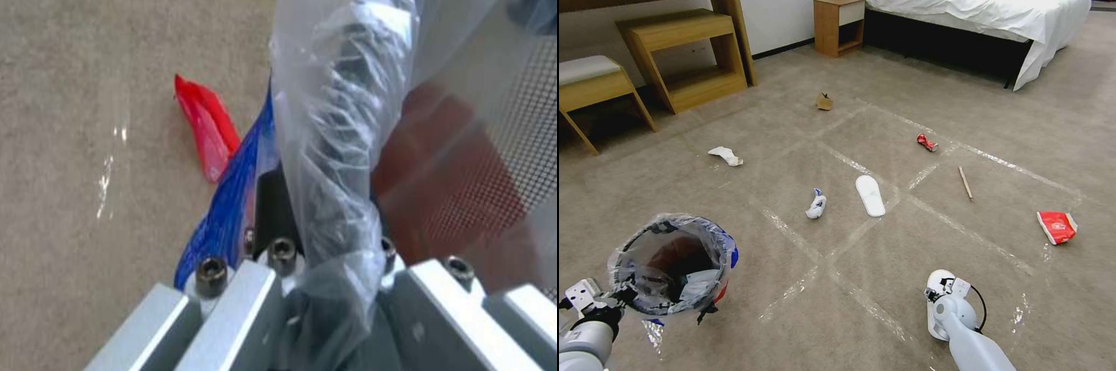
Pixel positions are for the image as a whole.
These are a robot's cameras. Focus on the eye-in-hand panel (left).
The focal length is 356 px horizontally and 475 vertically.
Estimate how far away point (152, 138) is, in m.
0.487
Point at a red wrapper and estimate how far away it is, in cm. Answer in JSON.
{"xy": [206, 126], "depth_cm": 47.6}
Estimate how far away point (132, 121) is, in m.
0.489
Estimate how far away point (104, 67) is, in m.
0.512
